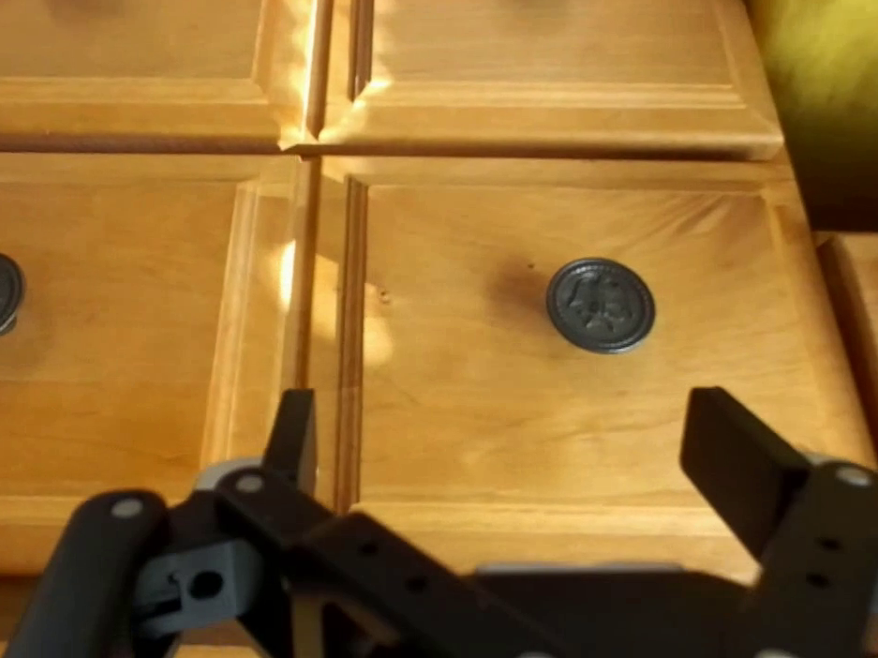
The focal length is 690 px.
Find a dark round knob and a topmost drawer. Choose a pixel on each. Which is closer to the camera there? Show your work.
Dark round knob: pixel (600, 305), depth ≈ 19.7 cm
Topmost drawer: pixel (455, 235), depth ≈ 23.0 cm
Depths: 19.7 < 23.0
Closer to the camera: dark round knob
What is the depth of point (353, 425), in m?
0.203
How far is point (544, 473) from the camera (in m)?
0.196
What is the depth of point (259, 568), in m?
0.115
